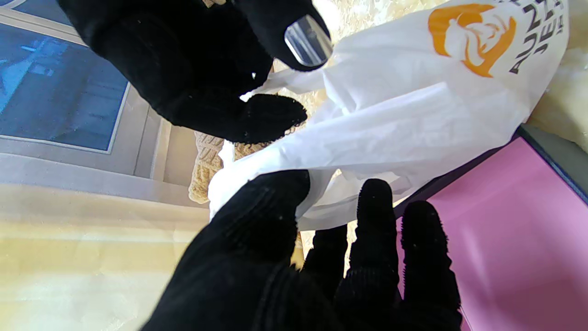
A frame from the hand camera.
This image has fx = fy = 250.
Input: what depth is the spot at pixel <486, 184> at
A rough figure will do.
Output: 18 centimetres from the camera.
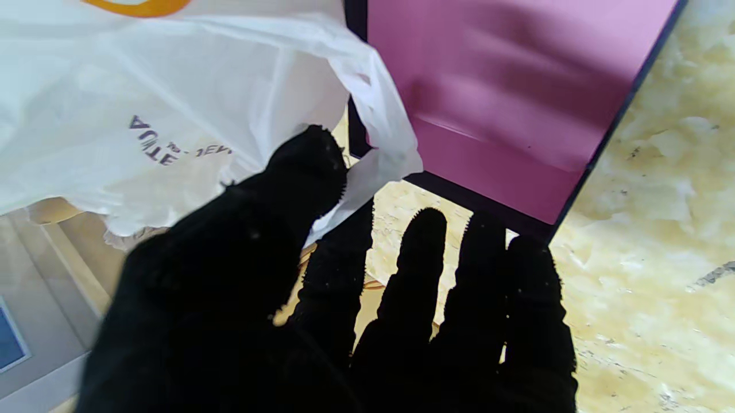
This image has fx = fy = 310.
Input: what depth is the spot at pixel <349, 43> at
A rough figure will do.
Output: 9 centimetres from the camera.
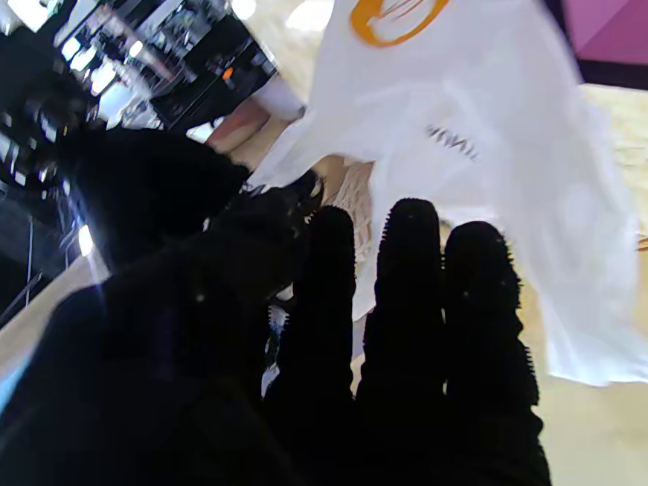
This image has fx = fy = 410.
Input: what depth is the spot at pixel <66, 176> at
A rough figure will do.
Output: 20 centimetres from the camera.
